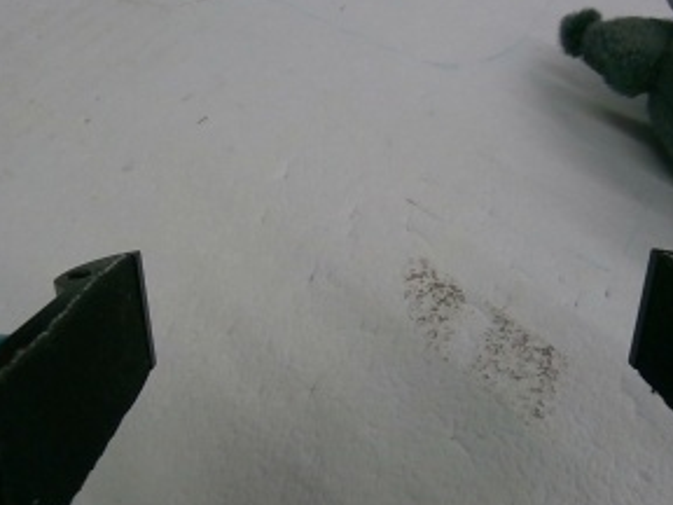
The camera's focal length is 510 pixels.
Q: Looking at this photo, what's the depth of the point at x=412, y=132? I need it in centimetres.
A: About 18 cm
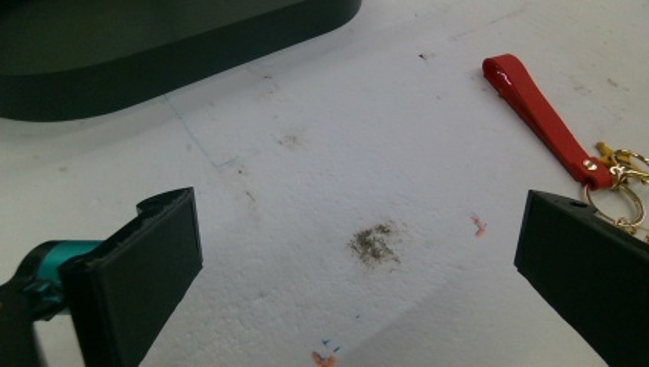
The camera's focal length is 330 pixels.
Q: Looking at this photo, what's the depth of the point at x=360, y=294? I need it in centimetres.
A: About 14 cm
